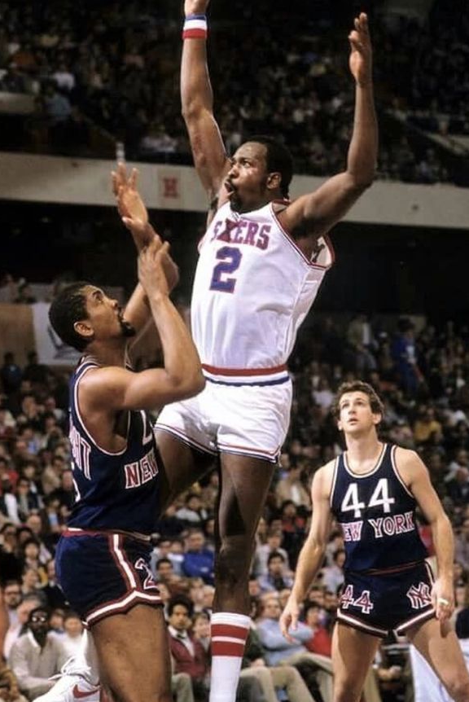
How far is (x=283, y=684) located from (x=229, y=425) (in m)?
7.25

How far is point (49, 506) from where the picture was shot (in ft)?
46.4

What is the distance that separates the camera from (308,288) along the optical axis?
6015 millimetres

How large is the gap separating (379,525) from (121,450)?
2.28m

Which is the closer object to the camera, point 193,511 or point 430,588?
point 430,588

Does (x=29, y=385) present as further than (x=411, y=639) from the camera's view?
Yes

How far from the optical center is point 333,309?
2761cm

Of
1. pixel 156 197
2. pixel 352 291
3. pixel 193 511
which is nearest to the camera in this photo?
pixel 193 511

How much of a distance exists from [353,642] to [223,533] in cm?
146

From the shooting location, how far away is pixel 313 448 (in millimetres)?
18198

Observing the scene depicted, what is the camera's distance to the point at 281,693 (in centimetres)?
1267

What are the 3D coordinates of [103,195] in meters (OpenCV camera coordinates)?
(-2.01, -2.39, 20.93)

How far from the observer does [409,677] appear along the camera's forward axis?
13414 mm

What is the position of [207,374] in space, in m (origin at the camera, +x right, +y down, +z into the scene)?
(-0.12, 0.10, 5.93)

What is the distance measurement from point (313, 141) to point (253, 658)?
13.3 metres

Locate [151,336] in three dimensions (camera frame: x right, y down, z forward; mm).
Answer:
(-1155, -197, 18808)

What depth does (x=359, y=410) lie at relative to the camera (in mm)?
7293

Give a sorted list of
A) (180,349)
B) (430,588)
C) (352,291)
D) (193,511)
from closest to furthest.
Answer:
(180,349) < (430,588) < (193,511) < (352,291)

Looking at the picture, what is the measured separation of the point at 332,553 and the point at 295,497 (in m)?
1.72

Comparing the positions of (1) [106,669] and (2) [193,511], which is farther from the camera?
(2) [193,511]

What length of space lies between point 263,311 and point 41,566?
7262 millimetres

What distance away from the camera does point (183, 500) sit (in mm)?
15321

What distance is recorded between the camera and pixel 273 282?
5862 mm
